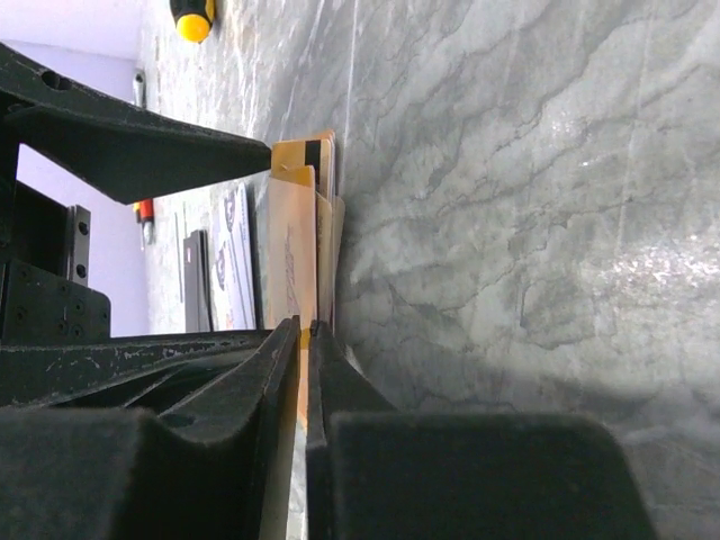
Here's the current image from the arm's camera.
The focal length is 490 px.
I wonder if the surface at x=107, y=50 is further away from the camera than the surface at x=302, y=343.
yep

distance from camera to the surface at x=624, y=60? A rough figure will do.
Close to 3 in.

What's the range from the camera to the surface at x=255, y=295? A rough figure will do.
I'd estimate 9 in.

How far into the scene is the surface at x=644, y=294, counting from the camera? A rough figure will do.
3 in, roughly.

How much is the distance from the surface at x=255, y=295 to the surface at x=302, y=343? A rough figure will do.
4 in or so.

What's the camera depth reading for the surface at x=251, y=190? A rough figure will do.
Maybe 9 in.

